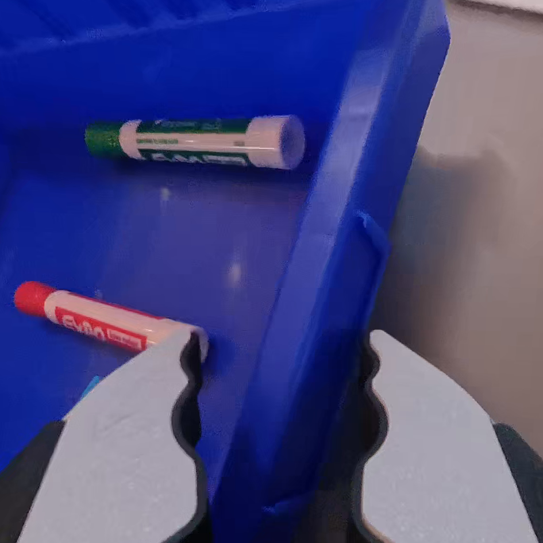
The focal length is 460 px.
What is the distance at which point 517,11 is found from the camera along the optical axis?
17.4cm

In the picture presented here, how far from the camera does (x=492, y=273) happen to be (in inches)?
5.80

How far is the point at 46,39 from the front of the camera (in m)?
0.211

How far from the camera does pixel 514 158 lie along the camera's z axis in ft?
0.514

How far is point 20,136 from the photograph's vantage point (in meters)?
0.305

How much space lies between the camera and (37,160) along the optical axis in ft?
0.958

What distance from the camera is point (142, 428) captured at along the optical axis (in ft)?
0.282

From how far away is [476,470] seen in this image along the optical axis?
75 millimetres

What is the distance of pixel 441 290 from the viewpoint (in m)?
0.154

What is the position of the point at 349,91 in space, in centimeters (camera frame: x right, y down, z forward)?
(1.9, -4.1, 12.3)
